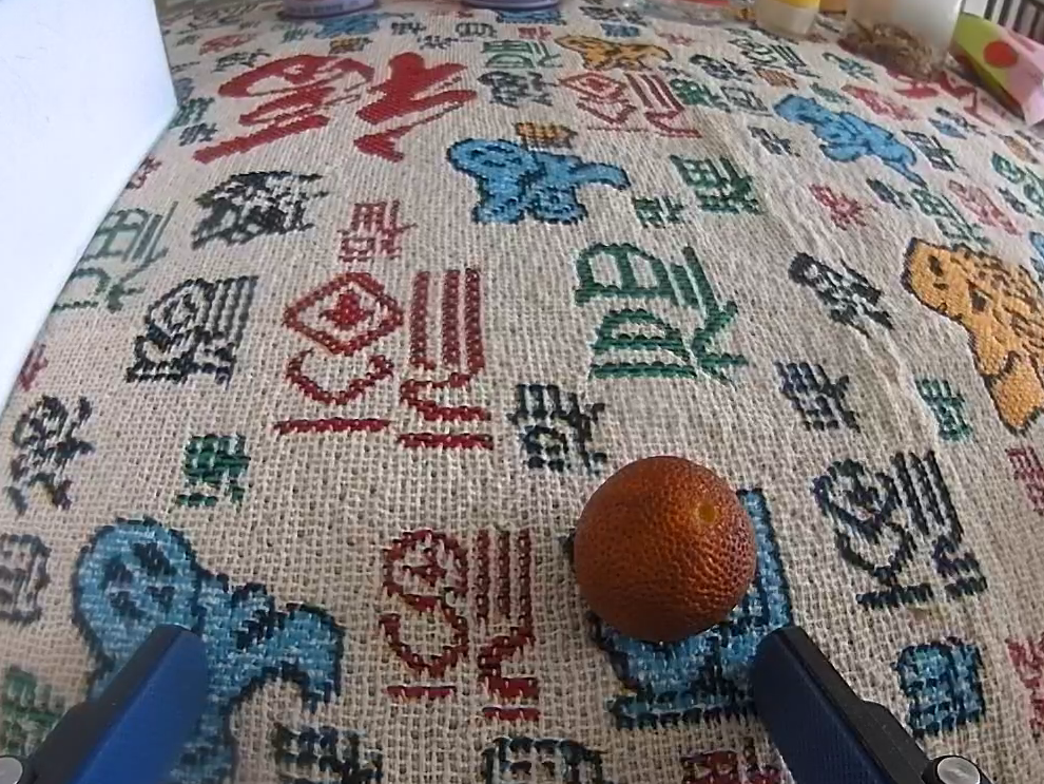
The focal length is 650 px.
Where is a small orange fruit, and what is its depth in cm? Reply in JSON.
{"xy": [663, 542], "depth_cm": 9.7}
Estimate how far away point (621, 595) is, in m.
0.100
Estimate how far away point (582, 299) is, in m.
0.167
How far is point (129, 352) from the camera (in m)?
0.158
